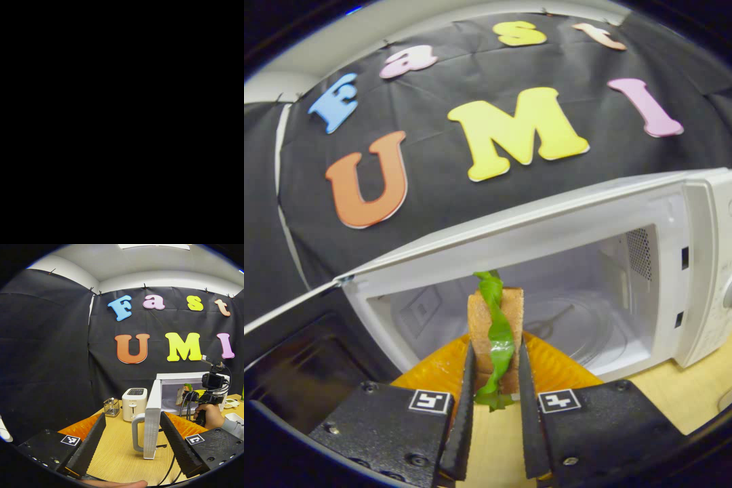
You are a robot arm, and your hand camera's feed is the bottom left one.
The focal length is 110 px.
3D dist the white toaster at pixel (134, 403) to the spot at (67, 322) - 84.7 cm
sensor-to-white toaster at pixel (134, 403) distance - 45.8 cm
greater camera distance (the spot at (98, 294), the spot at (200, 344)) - the spot at (98, 294)
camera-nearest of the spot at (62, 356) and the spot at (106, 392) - the spot at (62, 356)
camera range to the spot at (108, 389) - 94.3 cm
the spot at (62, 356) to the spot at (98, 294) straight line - 95.8 cm
